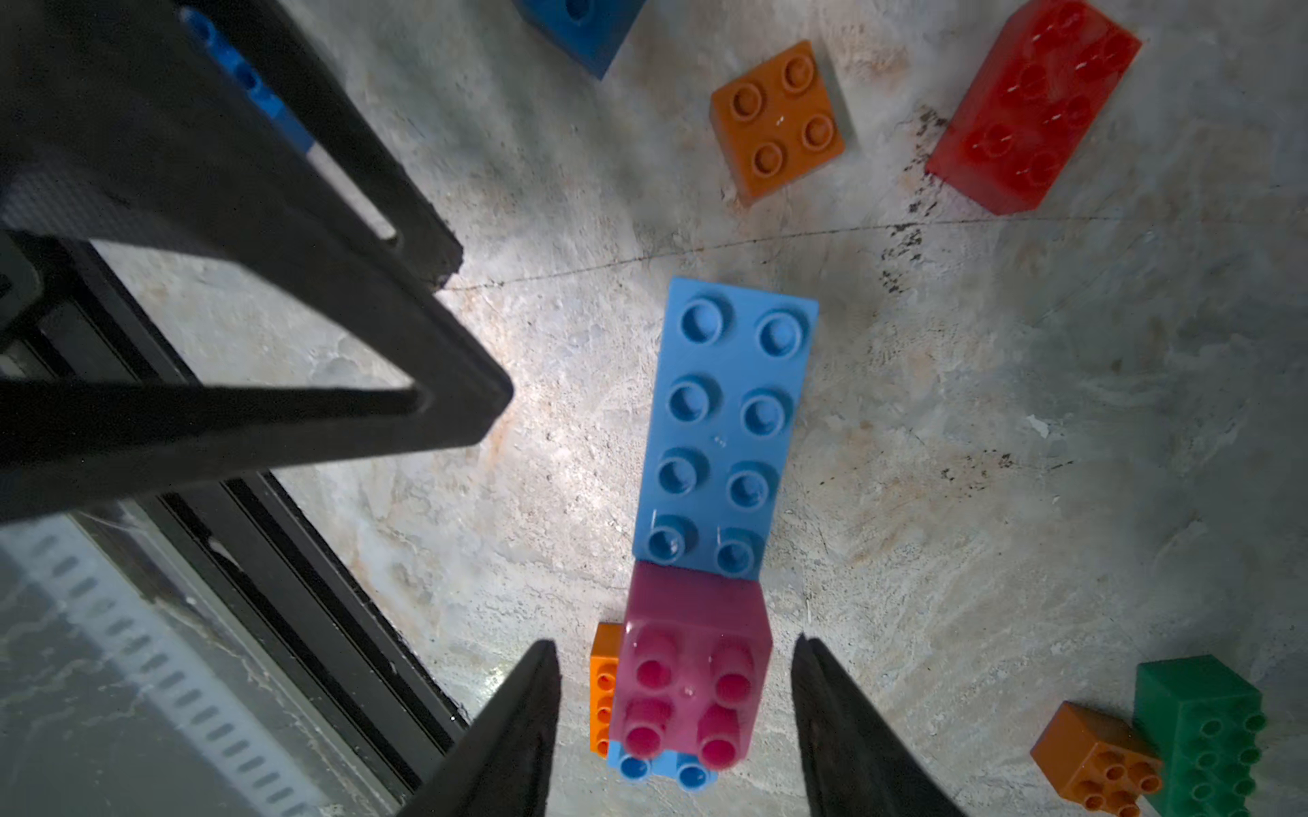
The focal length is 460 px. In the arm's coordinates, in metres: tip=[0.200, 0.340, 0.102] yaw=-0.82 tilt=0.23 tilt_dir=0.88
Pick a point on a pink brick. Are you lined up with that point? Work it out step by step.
Pink brick: pixel (693, 671)
Going straight down, the gripper lands at: (665, 658)
Gap right in the picture ≈ 0.007 m
Gap up in the picture ≈ -0.005 m
Picture right, in the arm's axes = (cos(yaw), sin(yaw)) = (cos(-0.82), sin(-0.82)) = (0.682, -0.731)
Picture up, in the arm's axes = (-sin(yaw), cos(yaw)) = (0.731, 0.682)
Move = gap right × picture right + gap up × picture up = 0.007 × (0.682, -0.731) + (-0.005) × (0.731, 0.682) = (0.001, -0.009) m
Target = tip + move = (0.200, 0.340) + (0.001, -0.009) = (0.201, 0.331) m
Distance to move = √(0.001² + (-0.009)²) = 0.009 m
Lined up (within 0.02 m)? 0.009 < 0.02, so yes
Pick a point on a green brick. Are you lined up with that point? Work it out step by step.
Green brick: pixel (1195, 728)
Going straight down, the gripper lands at: (665, 658)
Gap right in the picture ≈ 0.218 m
Gap up in the picture ≈ -0.094 m
Picture right, in the arm's axes = (cos(yaw), sin(yaw)) = (cos(-0.82), sin(-0.82)) = (0.682, -0.731)
Picture up, in the arm's axes = (-sin(yaw), cos(yaw)) = (0.731, 0.682)
Move = gap right × picture right + gap up × picture up = 0.218 × (0.682, -0.731) + (-0.094) × (0.731, 0.682) = (0.080, -0.223) m
Target = tip + move = (0.200, 0.340) + (0.080, -0.223) = (0.280, 0.117) m
Distance to move = √(0.080² + (-0.223)²) = 0.237 m
Lined up (within 0.02 m)? 0.237 ≥ 0.02, so no
